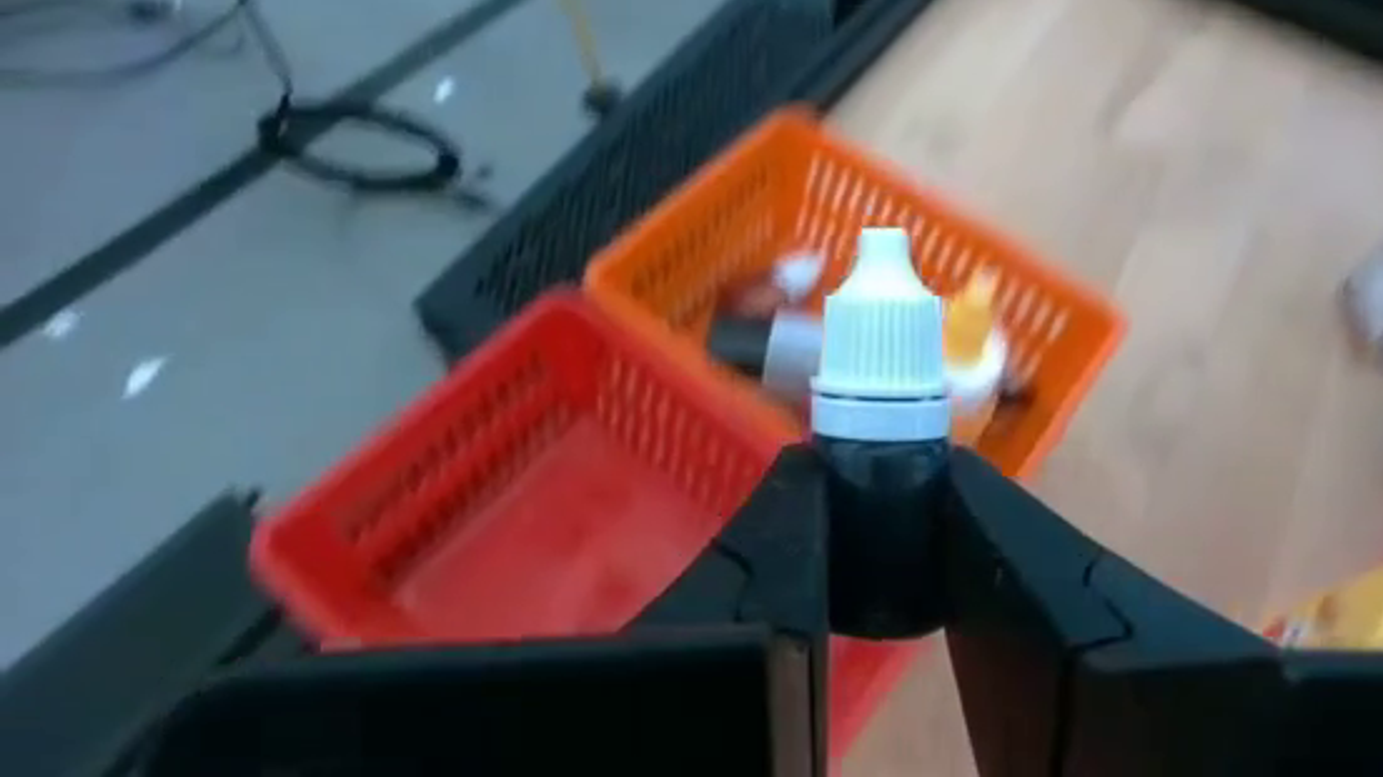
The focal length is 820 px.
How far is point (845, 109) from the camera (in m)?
0.401
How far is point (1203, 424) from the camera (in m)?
0.320
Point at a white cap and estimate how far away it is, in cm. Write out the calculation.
Pixel: (883, 367)
Edges: (880, 229), (880, 439)
Size in the image = 439 - 229 = 210 px
True size: about 2.6 cm
Depth = focal length * true size / size in the image = 820 * 2.6 / 210 = 10.2 cm
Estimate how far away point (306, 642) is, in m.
0.235
